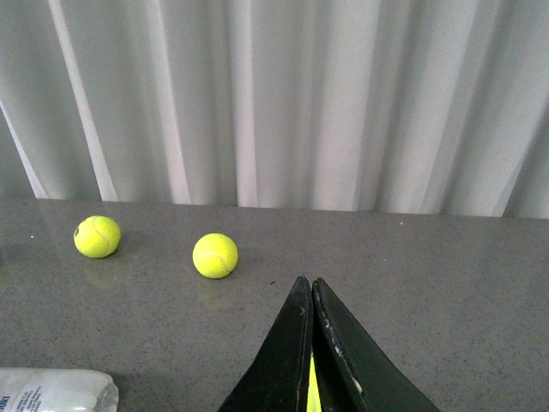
I'm curious how wide the tennis ball at x=216, y=252 is. Reply in plain English.
Side to side, the width of the tennis ball at x=216, y=252 is about 64 millimetres.

Camera-to-tennis ball at x=216, y=252 range? Reply in plain English.
The tennis ball at x=216, y=252 is at a depth of 494 millimetres.

